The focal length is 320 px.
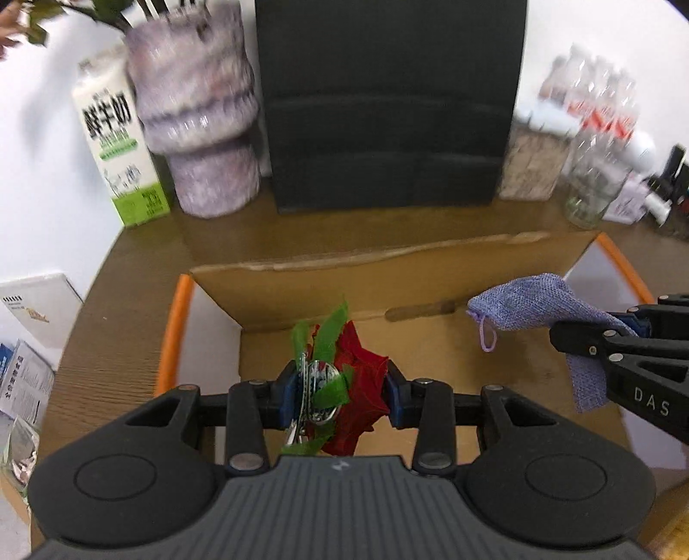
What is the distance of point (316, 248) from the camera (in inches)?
12.43

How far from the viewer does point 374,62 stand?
24.1 cm

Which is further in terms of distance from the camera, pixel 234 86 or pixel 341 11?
pixel 234 86

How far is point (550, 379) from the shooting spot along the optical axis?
20.6 cm

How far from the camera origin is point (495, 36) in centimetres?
20.7

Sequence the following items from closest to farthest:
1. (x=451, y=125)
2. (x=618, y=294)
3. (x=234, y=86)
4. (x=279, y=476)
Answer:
(x=279, y=476) → (x=618, y=294) → (x=234, y=86) → (x=451, y=125)

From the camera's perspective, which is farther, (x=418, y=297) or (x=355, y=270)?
(x=418, y=297)

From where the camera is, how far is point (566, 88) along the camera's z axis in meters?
0.295

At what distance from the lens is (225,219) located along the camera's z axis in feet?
1.159

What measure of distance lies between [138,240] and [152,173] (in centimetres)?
8.5

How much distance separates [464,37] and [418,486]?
0.330 metres

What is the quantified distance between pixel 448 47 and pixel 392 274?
0.223 m

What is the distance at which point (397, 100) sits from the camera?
0.269 metres

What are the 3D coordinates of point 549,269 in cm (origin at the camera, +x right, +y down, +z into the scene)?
(18.5, -1.7, 24.4)

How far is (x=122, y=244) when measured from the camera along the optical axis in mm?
336

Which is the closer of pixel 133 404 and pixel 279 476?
pixel 279 476

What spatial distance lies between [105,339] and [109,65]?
11.69 inches

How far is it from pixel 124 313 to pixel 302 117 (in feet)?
0.851

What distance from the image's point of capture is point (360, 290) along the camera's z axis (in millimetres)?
230

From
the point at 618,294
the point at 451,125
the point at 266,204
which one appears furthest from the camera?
the point at 266,204

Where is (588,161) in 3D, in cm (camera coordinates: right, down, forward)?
(32.7, -16.9, 31.0)

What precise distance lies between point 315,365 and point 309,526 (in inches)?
3.19

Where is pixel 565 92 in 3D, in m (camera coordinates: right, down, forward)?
(0.305, -0.268, 0.299)
